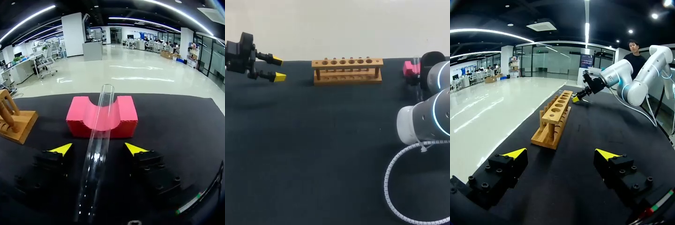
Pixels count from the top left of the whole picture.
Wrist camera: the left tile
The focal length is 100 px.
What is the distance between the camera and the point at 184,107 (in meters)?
0.184

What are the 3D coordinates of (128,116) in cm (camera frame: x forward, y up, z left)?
(10.8, -0.5, -1.8)

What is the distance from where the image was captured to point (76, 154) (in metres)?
0.108

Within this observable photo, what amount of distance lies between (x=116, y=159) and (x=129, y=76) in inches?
91.10

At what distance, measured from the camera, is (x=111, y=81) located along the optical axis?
200.6cm

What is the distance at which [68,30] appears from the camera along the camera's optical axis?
10.032 feet

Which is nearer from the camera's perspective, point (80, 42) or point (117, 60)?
point (117, 60)

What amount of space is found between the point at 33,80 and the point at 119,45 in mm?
5065

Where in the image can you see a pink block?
(121, 119)

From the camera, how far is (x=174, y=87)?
1.984 metres

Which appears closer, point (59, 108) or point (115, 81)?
point (59, 108)

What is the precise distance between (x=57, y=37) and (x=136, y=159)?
6346mm

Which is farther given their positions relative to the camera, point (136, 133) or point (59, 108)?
point (59, 108)

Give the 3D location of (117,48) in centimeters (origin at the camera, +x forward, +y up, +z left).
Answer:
(476.8, 363.9, -37.6)

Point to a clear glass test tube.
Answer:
[103, 110]

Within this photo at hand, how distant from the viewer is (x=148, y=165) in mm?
71

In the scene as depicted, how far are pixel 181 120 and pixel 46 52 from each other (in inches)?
148.18

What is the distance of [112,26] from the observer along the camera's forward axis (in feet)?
14.262

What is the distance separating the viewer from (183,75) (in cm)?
269.1
